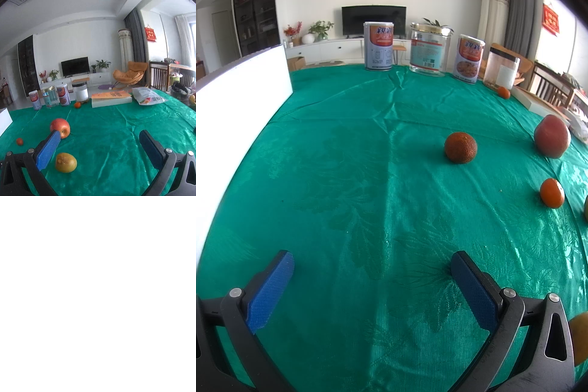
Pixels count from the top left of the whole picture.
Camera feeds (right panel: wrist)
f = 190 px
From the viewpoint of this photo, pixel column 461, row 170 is 16.3cm away.
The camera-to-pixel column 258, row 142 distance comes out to 17.0cm.
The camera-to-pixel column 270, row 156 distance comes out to 15.6cm.
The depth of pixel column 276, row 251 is 10.3cm.
